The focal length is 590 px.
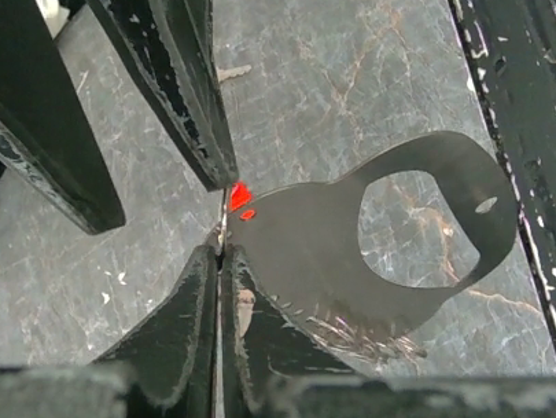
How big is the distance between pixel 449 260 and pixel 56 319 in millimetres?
365

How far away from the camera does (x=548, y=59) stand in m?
0.418

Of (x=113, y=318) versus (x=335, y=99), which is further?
(x=113, y=318)

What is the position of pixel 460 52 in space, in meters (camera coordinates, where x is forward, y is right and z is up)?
(0.449, 0.135, 0.116)

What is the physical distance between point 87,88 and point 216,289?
1.847 ft

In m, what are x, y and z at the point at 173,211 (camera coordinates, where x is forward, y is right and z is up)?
(0.529, -0.095, -0.002)

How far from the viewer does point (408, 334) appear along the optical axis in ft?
1.360

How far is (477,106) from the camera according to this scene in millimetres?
433

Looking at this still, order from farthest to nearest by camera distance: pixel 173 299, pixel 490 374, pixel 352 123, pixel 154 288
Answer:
pixel 154 288
pixel 352 123
pixel 490 374
pixel 173 299

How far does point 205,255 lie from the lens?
13.9cm

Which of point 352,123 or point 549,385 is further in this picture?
point 352,123

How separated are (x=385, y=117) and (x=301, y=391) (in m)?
0.443

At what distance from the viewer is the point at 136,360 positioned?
0.265ft

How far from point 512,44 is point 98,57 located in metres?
0.416

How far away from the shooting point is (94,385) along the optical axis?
33mm

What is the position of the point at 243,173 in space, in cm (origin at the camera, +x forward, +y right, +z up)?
(50.7, -3.0, 3.0)

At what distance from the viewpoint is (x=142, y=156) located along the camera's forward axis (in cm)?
56.4

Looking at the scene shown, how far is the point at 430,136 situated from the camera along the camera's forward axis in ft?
1.453

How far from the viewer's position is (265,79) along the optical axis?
522mm

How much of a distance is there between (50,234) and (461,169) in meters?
0.401

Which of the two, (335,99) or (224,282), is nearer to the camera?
(224,282)

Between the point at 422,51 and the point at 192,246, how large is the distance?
24.5 centimetres

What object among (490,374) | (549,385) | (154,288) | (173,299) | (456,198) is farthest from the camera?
(154,288)
